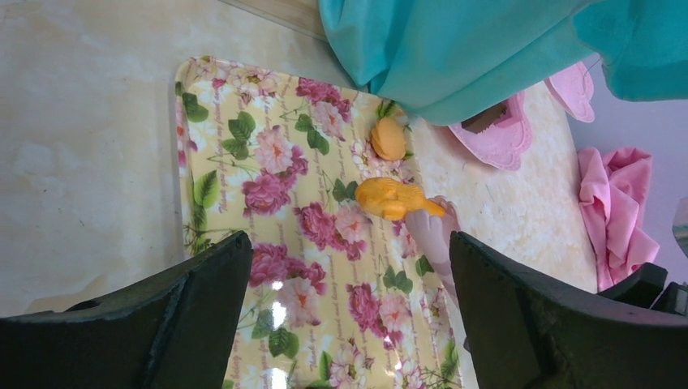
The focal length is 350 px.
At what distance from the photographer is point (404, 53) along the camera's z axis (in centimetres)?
27.6

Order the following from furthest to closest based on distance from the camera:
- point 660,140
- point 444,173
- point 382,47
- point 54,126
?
point 660,140
point 444,173
point 382,47
point 54,126

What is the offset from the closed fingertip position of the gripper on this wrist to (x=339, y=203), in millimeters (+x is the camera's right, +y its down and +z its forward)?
(-8, -13, 129)

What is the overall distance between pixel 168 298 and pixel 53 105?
0.17m

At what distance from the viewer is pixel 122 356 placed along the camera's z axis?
0.215 ft

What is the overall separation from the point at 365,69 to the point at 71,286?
25.2cm

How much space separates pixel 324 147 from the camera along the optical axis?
284 mm

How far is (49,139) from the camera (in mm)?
177

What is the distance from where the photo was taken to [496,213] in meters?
0.44

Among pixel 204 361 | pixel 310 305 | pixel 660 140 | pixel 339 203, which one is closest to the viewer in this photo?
pixel 204 361

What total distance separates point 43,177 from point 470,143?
0.40 meters

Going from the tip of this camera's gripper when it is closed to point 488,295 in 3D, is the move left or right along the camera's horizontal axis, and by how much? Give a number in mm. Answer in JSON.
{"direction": "right", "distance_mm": 42}

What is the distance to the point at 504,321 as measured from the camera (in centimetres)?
9.5

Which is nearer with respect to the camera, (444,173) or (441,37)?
(441,37)

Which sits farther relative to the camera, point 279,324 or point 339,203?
point 339,203

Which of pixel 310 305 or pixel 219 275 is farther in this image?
pixel 310 305

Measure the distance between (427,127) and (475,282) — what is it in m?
0.30

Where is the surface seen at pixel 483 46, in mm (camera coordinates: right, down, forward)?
(80, -88, 207)

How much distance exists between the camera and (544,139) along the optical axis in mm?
603

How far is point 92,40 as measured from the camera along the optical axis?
201mm

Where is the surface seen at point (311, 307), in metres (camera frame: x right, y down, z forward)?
(-0.026, 0.077, 0.240)

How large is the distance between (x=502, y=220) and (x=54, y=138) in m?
0.44

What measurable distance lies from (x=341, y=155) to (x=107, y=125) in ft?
0.54

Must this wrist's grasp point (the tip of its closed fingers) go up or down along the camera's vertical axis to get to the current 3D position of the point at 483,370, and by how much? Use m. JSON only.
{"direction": "down", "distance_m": 0.037}

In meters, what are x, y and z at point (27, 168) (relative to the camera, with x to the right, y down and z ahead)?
(-0.157, -0.013, 0.169)

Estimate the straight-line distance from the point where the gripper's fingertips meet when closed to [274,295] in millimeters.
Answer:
102

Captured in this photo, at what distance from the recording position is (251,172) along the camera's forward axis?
0.785 ft
